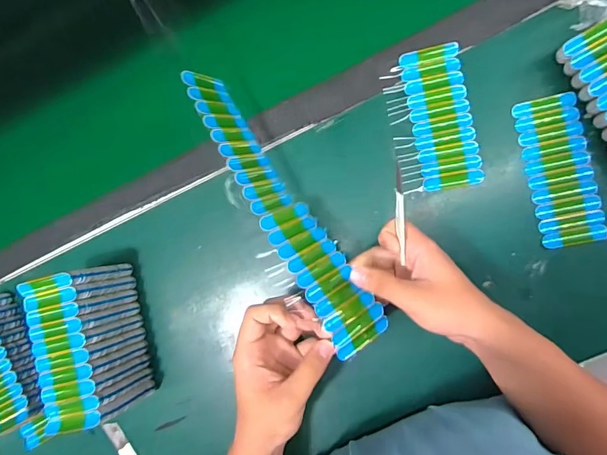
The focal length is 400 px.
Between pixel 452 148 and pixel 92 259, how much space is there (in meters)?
0.437

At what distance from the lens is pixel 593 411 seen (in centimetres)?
32.9

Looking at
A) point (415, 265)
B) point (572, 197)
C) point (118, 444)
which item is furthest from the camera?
point (118, 444)

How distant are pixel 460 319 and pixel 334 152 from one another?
22.8cm

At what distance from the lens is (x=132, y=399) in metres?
0.433

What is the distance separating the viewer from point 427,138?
438 mm

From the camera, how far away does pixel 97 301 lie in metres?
0.419

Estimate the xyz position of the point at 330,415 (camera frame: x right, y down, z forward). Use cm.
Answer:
(3.0, 20.9, 44.7)

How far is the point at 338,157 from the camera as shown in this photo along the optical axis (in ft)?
1.503

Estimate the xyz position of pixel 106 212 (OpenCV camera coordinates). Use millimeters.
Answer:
(-241, -19, 490)

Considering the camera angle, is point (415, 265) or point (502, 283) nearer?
point (415, 265)

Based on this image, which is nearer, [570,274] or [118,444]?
[570,274]

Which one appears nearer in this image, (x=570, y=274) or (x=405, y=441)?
(x=405, y=441)

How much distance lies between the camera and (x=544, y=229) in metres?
0.418

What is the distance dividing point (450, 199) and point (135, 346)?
0.385 metres

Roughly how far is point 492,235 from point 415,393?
0.615 ft

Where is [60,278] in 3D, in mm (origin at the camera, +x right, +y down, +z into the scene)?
(-237, 49, 391)

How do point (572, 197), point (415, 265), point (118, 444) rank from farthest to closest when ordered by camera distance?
1. point (118, 444)
2. point (572, 197)
3. point (415, 265)

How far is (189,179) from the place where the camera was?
0.478 m

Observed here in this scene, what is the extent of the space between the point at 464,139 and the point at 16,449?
641 mm

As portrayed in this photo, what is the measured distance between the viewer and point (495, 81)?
428mm

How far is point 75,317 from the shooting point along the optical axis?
394 mm

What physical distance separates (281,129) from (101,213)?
24.4cm
